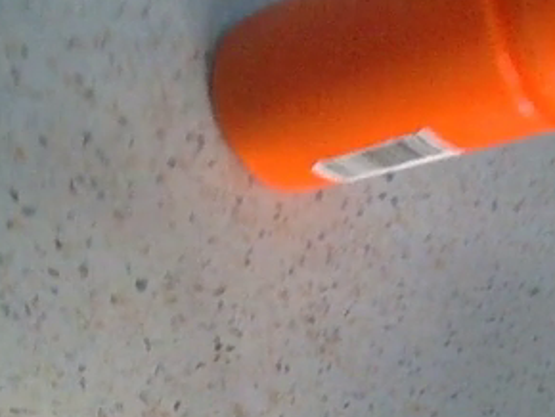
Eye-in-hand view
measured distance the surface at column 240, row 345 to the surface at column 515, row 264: 0.16 m
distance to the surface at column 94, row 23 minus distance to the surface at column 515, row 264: -0.12 m
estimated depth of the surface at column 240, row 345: 0.21 m
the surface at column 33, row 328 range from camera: 0.17 m
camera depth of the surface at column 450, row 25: 0.16 m
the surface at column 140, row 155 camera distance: 0.20 m
